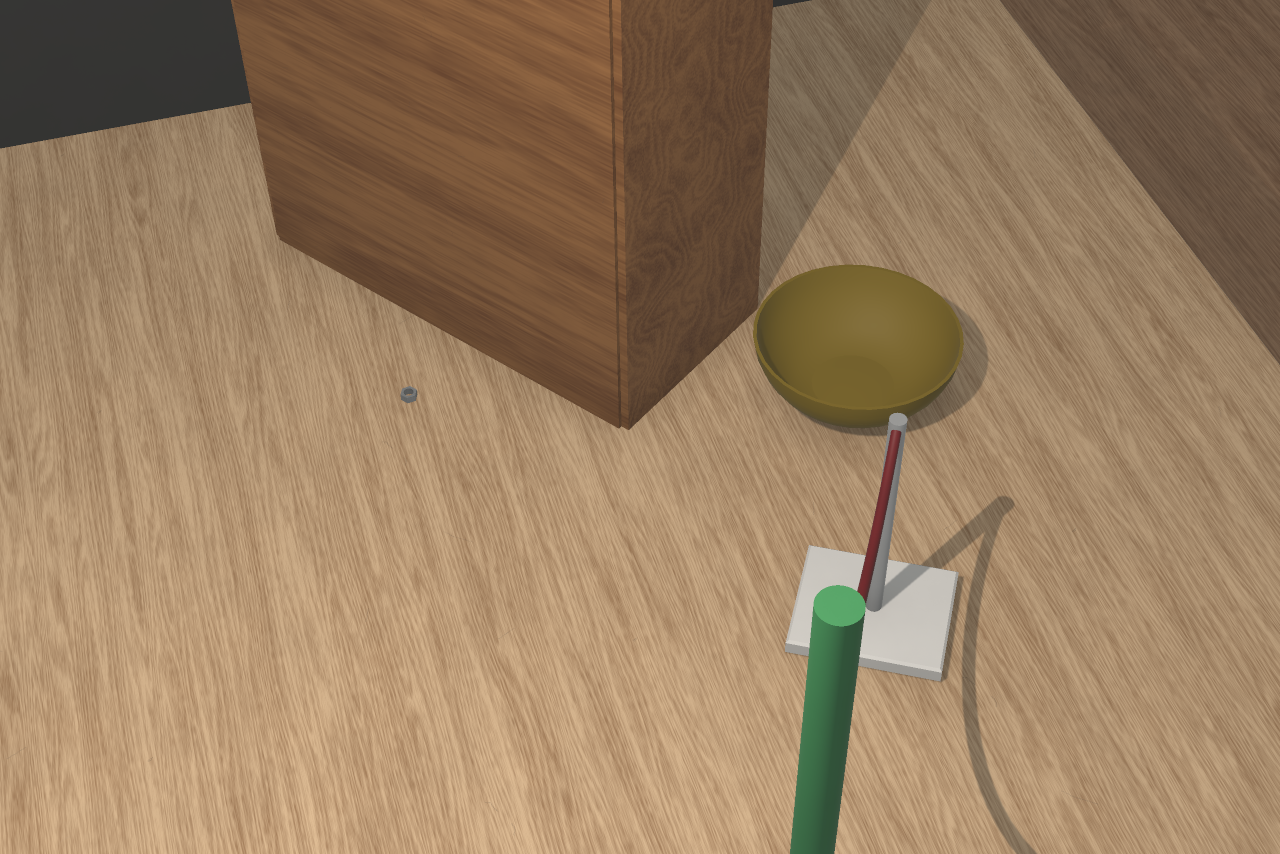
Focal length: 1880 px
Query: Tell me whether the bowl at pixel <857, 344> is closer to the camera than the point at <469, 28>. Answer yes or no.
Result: No
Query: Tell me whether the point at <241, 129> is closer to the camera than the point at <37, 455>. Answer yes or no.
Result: No
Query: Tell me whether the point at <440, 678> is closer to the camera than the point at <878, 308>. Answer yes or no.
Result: Yes
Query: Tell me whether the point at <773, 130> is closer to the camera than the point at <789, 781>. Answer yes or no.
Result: No
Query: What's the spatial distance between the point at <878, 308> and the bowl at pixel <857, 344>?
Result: 0.04m
